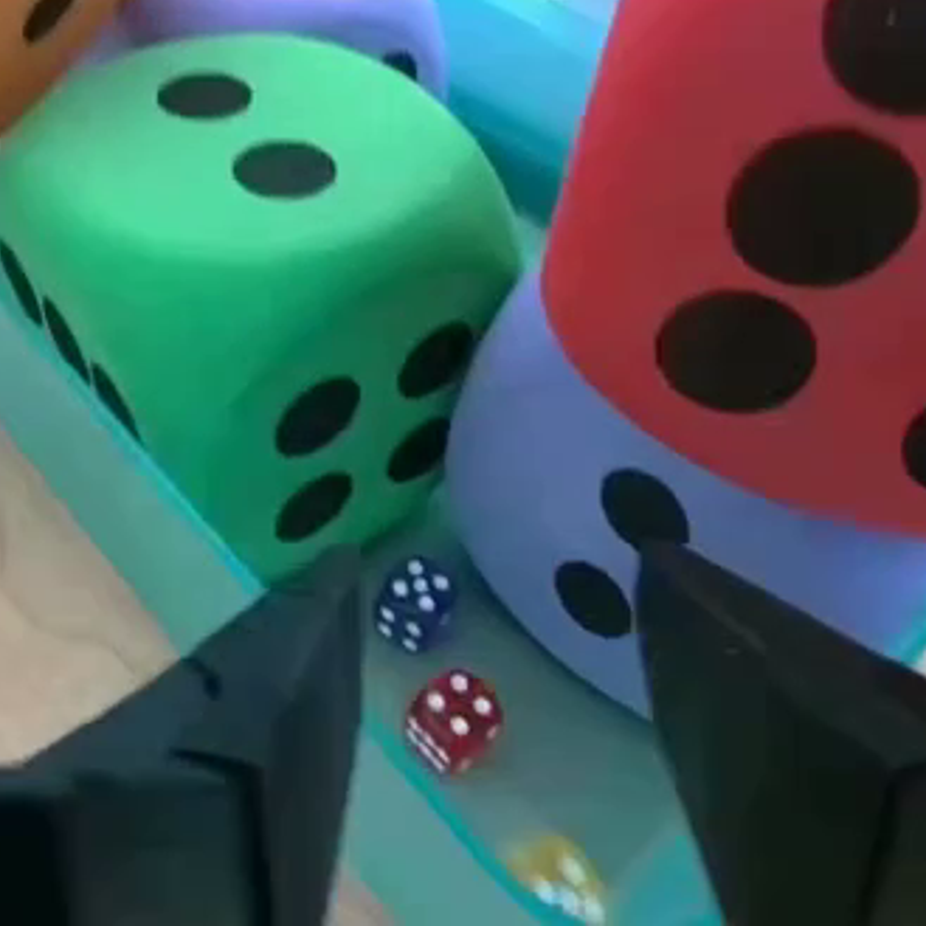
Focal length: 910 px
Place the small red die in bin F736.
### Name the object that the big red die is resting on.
a large blue-purple die

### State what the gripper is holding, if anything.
nothing

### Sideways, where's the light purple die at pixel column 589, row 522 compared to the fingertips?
2.0 cm right, more or less.

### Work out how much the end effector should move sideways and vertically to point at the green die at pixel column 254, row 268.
3.3 cm left and 2.9 cm up.

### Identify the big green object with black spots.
a die

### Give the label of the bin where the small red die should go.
F736

